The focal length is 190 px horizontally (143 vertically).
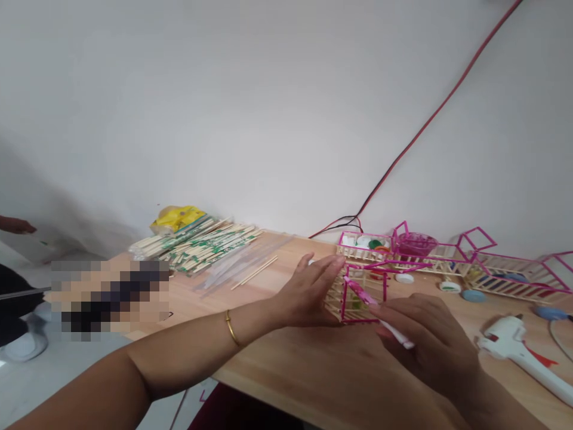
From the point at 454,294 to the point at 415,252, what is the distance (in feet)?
0.41

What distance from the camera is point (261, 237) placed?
20.94 inches

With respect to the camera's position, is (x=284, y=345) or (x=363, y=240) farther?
(x=363, y=240)

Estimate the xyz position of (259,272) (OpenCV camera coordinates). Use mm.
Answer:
(-62, 172, 422)

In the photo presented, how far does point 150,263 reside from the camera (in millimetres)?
398

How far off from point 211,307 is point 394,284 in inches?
14.89

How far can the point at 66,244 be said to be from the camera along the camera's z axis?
130.8 centimetres

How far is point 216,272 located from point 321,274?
24.9 centimetres

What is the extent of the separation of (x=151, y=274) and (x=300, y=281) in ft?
1.06

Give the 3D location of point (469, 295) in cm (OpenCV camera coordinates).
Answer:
(36.2, 21.1, 39.2)

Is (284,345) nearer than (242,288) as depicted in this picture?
Yes

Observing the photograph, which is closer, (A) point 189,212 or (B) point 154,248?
(B) point 154,248

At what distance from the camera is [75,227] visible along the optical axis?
4.367 feet

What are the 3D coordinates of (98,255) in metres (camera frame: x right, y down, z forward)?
(-1.439, 0.414, 1.376)

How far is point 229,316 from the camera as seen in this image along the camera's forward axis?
27.4 cm

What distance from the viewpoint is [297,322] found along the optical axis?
27.5cm

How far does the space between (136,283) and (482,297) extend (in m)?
0.69

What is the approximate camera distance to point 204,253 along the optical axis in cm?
45.2

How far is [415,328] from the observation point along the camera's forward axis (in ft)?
0.60

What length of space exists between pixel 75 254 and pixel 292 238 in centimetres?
179.0

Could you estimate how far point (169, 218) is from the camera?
1.502ft
